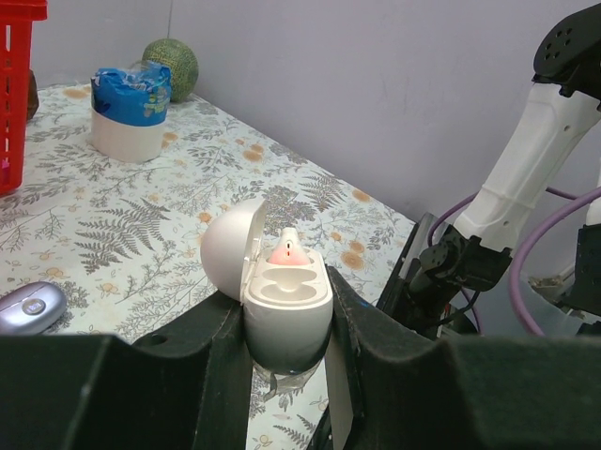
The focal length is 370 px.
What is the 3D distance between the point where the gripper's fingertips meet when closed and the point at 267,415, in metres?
0.27

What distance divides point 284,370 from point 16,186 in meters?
0.51

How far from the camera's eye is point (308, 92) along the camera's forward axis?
79.6 centimetres

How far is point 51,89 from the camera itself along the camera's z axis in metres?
0.68

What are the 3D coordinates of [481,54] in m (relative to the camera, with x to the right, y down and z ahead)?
(0.325, -0.300, 0.629)

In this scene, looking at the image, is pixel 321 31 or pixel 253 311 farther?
pixel 321 31

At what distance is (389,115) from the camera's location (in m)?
0.74

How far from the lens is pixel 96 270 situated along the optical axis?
16.43 inches

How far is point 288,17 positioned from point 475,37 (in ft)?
1.18

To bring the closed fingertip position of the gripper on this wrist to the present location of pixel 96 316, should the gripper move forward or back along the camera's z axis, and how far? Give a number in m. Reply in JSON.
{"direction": "forward", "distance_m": 0.227}

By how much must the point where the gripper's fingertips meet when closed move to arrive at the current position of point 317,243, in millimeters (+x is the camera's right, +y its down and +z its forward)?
(41, 6, 448)

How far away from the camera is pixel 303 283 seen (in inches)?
4.10

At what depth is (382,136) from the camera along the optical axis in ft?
2.51

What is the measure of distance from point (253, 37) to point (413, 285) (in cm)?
62.5

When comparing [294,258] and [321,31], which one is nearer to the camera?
[294,258]

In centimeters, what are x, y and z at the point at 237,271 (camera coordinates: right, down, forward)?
(-1.5, 1.2, 9.9)

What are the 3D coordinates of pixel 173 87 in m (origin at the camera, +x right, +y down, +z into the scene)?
(-0.248, -0.291, 0.757)

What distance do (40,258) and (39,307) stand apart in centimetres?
9.2

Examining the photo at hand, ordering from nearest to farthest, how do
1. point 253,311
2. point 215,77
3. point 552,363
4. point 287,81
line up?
point 552,363 → point 253,311 → point 287,81 → point 215,77

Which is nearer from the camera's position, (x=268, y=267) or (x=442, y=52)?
(x=268, y=267)

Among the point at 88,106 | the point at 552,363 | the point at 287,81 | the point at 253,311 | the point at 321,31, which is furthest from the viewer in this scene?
the point at 287,81

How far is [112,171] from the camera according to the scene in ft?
1.84

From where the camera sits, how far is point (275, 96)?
0.83m

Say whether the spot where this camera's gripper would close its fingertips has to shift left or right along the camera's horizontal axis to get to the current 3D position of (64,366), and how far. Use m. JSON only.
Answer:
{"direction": "left", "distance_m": 0.019}

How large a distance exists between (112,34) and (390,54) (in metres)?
0.58

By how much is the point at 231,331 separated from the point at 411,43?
2.387 ft

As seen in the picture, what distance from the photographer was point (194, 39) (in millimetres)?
868
